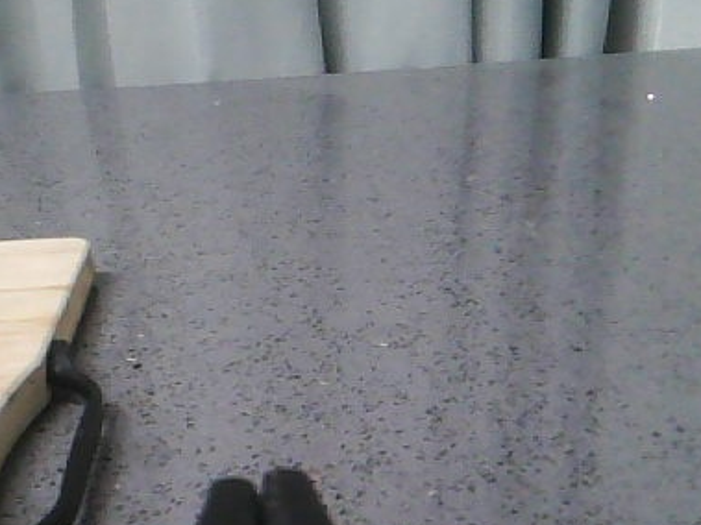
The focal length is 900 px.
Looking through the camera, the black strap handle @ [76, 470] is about 9.2in away.
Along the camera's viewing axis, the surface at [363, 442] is 10.5in out.
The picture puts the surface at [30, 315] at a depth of 11.9in.
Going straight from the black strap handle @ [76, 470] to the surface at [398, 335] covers 5.1in.
